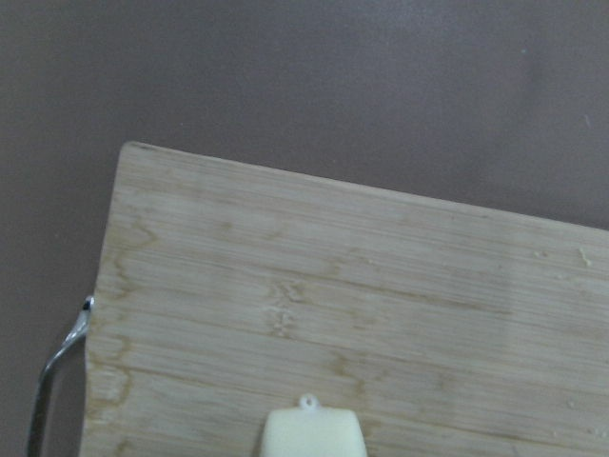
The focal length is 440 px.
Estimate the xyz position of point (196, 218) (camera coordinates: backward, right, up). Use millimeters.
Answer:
(-170, -42, 3)

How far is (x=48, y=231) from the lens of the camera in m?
0.186

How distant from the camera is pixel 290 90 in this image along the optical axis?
18.9cm

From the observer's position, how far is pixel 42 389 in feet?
0.603

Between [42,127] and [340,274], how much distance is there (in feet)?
0.459

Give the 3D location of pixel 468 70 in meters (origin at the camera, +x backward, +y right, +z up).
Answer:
(-0.191, 0.071, 0.068)

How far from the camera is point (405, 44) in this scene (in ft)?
0.624

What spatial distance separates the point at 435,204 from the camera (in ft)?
0.566

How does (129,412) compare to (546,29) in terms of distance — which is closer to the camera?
(129,412)

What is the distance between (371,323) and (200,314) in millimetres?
66

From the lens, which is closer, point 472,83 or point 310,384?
point 310,384

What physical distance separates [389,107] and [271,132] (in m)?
0.052

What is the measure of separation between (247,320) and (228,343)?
11mm

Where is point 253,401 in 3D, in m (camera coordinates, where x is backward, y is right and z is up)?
(-0.169, -0.020, -0.067)

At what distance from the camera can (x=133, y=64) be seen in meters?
0.187

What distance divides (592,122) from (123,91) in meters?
0.203

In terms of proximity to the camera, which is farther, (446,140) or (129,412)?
(446,140)

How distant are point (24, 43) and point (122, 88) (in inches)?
1.81

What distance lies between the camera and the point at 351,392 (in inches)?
6.71

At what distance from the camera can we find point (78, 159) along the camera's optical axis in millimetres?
186

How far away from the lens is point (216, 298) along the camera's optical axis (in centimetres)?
16.9
